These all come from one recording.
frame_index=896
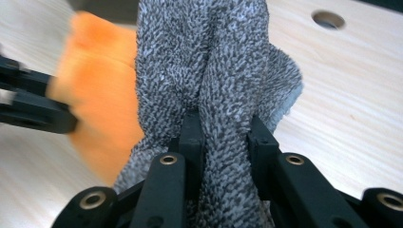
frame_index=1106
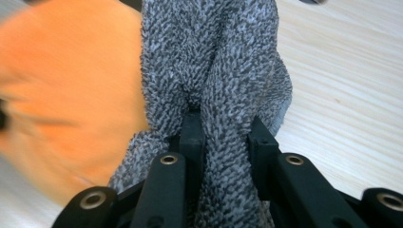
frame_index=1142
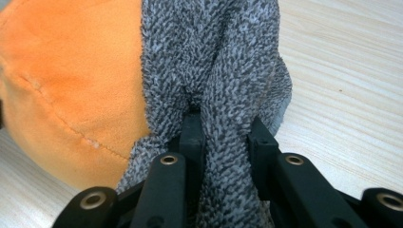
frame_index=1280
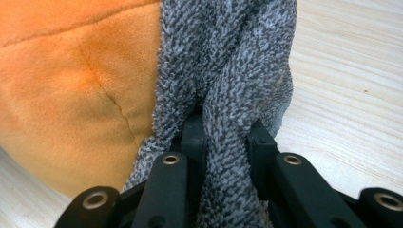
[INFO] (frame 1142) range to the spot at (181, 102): 8.2 centimeters
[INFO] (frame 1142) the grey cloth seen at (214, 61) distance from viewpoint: 8.2 centimeters
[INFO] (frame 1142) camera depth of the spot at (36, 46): 8.4 centimeters
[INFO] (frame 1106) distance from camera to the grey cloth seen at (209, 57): 8.2 centimeters
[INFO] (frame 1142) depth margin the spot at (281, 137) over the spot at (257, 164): 10.3 centimeters
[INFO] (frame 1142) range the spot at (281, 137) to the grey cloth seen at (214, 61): 12.0 centimeters
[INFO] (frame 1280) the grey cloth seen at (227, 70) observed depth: 8.2 centimeters
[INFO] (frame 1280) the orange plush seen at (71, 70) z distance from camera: 9.3 centimeters
